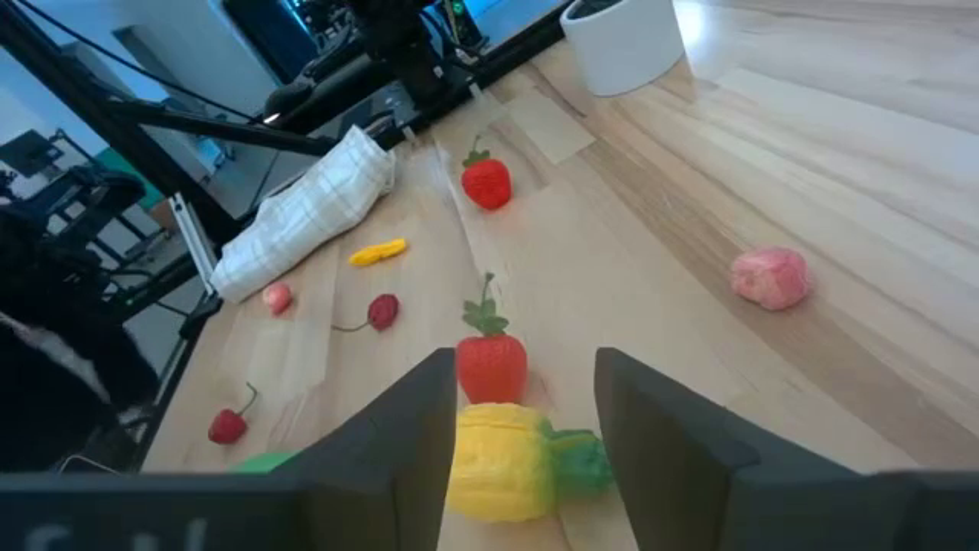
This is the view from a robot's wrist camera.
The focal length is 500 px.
(1) Tell me whether the yellow pepper at (372, 253) is left or right of the end effector.
Solution: Confirmed: left.
(2) Is the arm lined up on the red strawberry at (487, 185), give or take 1 centimetre? Reply YES or NO.
Solution: NO.
(3) Along the approach direction, how far must the gripper still advance to reach the yellow pepper at (372, 253)?
Solution: Something like 34.8 centimetres.
